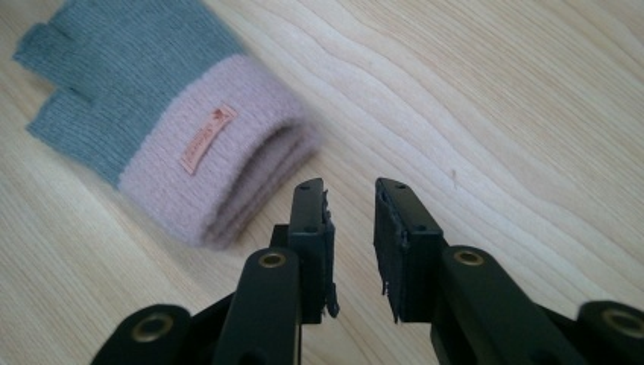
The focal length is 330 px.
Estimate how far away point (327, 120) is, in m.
0.179
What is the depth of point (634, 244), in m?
0.163
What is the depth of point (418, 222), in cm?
7.7
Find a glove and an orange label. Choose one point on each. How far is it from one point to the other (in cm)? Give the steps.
Glove: at (169, 113), depth ≈ 15.0 cm
Orange label: at (224, 113), depth ≈ 13.9 cm
Difference in the image plane ≈ 2.8 cm
Depth difference = 15.0 - 13.9 = 1.1 cm
Straight-line distance = √(difference in the image plane² + depth difference²) = √(2.8² + 1.1²) = 3.0 cm
